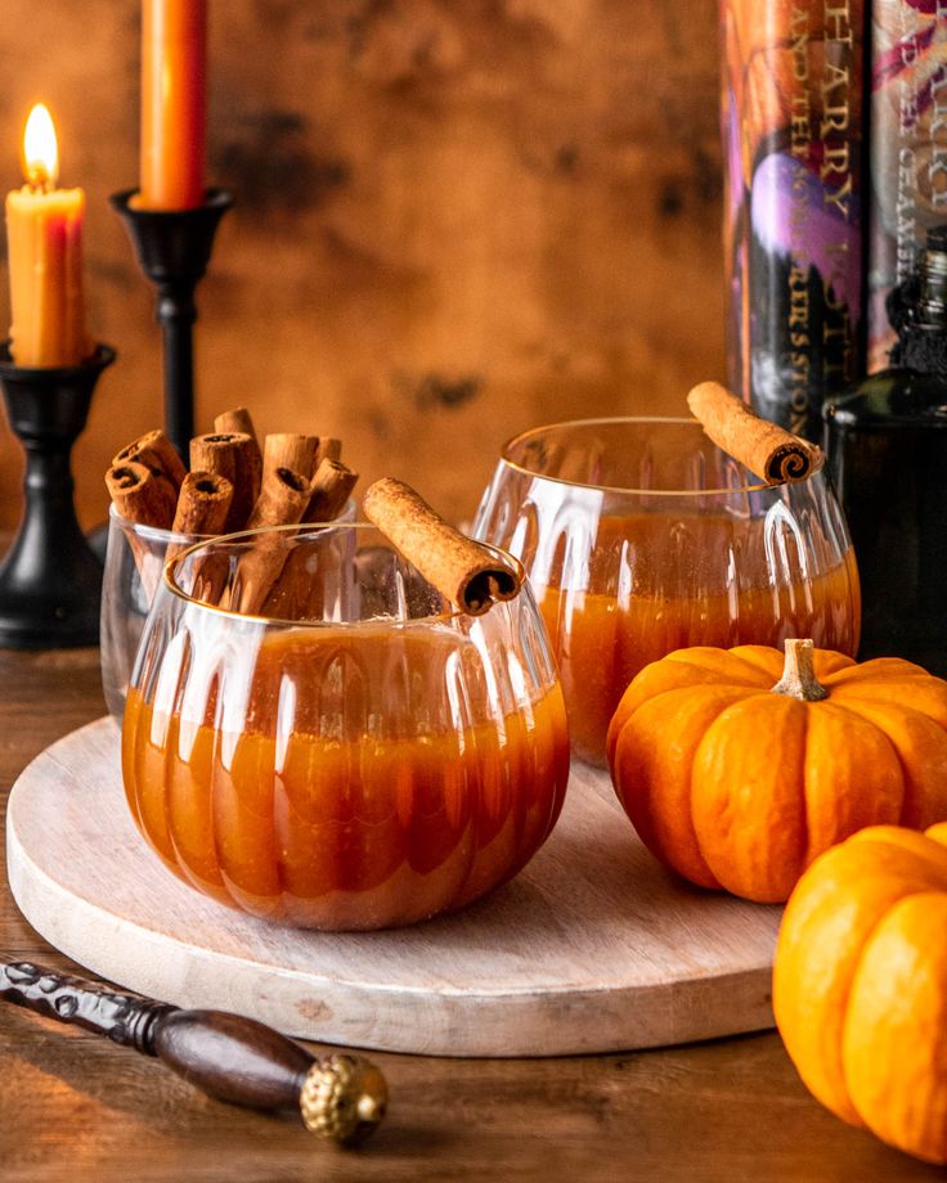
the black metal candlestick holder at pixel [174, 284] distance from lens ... 35 inches
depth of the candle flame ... 35 inches
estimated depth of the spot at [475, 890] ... 26 inches
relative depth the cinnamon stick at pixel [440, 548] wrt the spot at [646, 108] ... -16 inches
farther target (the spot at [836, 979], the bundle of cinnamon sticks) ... The bundle of cinnamon sticks
